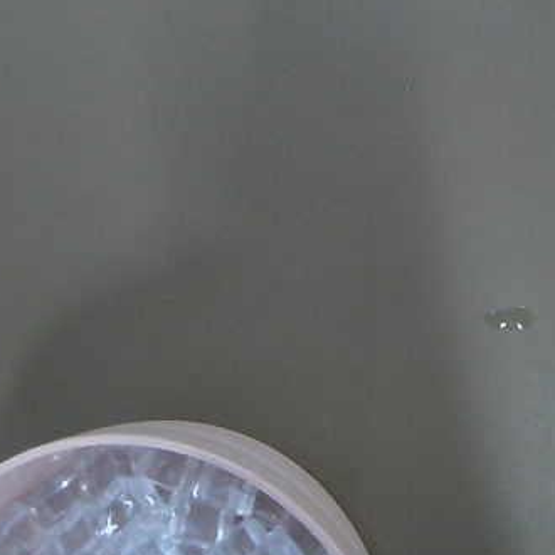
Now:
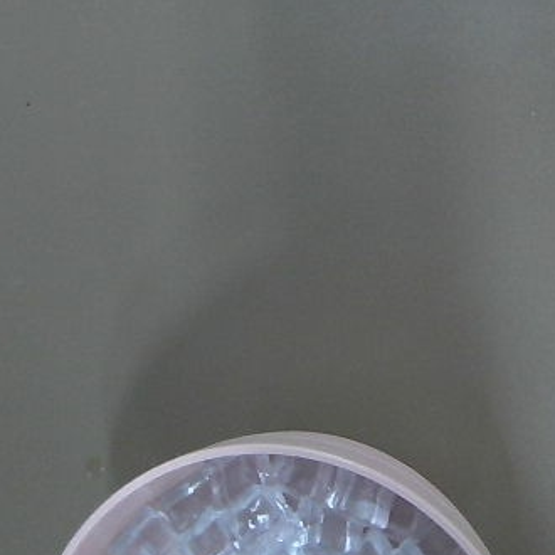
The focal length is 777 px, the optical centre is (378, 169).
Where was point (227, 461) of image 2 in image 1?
[95, 453]
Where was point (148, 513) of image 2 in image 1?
[18, 509]
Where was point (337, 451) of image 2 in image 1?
[197, 441]
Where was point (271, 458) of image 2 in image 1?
[134, 449]
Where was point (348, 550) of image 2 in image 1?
[220, 540]
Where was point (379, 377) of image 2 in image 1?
[263, 364]
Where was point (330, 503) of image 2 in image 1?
[195, 494]
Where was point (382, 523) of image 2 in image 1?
[247, 514]
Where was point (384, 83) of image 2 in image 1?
[261, 64]
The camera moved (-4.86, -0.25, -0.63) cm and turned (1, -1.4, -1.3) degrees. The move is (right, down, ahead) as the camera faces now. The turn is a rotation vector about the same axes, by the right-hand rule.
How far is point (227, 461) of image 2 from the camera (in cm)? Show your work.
In image 1: (95, 453)
Lens distortion: small
Corrected for the turn = (95, 453) rotated by (-1, 1.4, 1.3) degrees = (108, 460)
Disparity in x = 108 - 227 = -119 px
Pixels from centre = 108 - 378 = -270 px
Depth = (focal length * move right - pixels from centre * move ahead) / disparity = (777 * (-4.86) - (-270) * (-0.63)) / (-119) = (-3776.22 - 170.1) / (-119) = -3946.32 / (-119) = 33.2 cm
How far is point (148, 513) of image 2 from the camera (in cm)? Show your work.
In image 1: (18, 509)
Lens distortion: small
Corrected for the turn = (18, 509) rotated by (-1, 1.4, 1.3) degrees = (30, 513)
Disparity in x = 30 - 148 = -118 px
Pixels from centre = 30 - 378 = -348 px
Depth = (focal length * move right - pixels from centre * move ahead) / disparity = (777 * (-4.86) - (-348) * (-0.63)) / (-118) = (-3776.22 - 219.24) / (-118) = -3995.46 / (-118) = 33.9 cm
